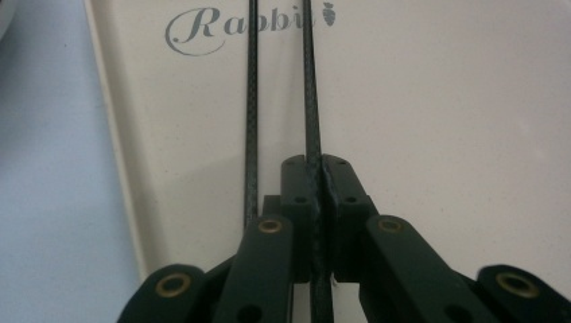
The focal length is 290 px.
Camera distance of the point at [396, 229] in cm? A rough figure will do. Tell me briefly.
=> 7cm, roughly.
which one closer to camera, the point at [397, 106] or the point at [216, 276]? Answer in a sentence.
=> The point at [216, 276] is closer.
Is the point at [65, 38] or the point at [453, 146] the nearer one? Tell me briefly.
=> The point at [65, 38], by the look of it.
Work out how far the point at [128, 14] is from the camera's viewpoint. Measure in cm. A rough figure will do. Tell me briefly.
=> 14cm from the camera.
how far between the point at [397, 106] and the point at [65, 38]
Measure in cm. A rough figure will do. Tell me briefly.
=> 17cm
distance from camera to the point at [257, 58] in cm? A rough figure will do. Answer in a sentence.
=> The camera is 15cm from the point at [257, 58].
